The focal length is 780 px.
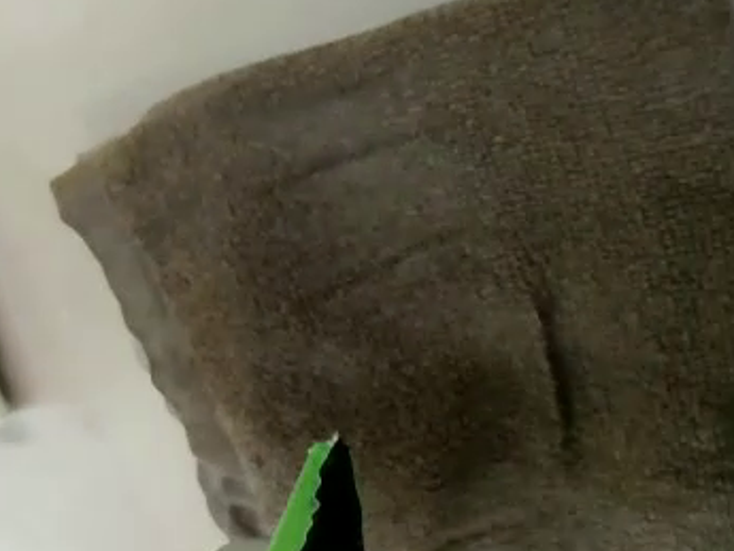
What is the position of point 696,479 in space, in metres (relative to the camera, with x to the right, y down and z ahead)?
(0.068, 0.044, 0.149)

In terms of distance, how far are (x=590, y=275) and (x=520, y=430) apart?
0.039 m

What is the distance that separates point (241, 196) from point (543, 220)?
65 millimetres

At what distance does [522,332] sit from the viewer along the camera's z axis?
15.6cm

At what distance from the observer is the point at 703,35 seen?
0.122 metres

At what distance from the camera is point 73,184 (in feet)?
0.605

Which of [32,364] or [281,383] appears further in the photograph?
[32,364]

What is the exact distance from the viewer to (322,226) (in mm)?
163

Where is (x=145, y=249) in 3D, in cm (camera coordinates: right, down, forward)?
(-5.3, -0.6, 18.1)

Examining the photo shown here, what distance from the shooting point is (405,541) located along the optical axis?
17.9 centimetres

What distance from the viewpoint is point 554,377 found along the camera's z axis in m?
0.157

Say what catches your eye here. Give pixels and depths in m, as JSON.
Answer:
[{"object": "cloth", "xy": [469, 313], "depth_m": 0.158}]

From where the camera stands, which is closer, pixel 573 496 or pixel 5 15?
pixel 573 496

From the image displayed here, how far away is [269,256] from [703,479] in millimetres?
105

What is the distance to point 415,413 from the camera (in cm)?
17.0

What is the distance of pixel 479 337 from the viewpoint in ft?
0.522

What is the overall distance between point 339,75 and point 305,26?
2.1 centimetres

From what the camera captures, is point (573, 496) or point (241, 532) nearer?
point (573, 496)
